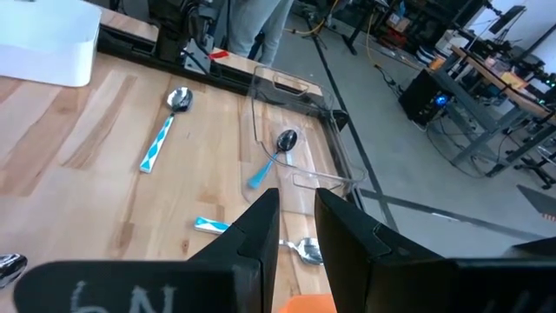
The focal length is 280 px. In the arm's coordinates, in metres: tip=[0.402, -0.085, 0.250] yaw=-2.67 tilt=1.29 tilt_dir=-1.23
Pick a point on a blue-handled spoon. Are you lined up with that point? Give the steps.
Blue-handled spoon: pixel (273, 157)
Going straight down, the gripper lands: below the image
Error right in the image: about 0.082 m
Error up in the image: about 0.325 m
Image right, in the arm's axes = (cos(yaw), sin(yaw)) = (cos(-2.67), sin(-2.67)) = (-0.891, -0.454)
Image up, in the arm's axes = (-sin(yaw), cos(yaw)) = (0.454, -0.891)
Move = error right * image right + error up * image up = 0.082 * (-0.891, -0.454) + 0.325 * (0.454, -0.891) = (0.074, -0.327) m
Target = tip + move = (0.402, -0.085) + (0.074, -0.327) = (0.476, -0.412) m
Distance to move = sqrt(0.074^2 + (-0.327)^2) = 0.335 m
Lined up (within 0.02 m)? 0.335 >= 0.02, so no
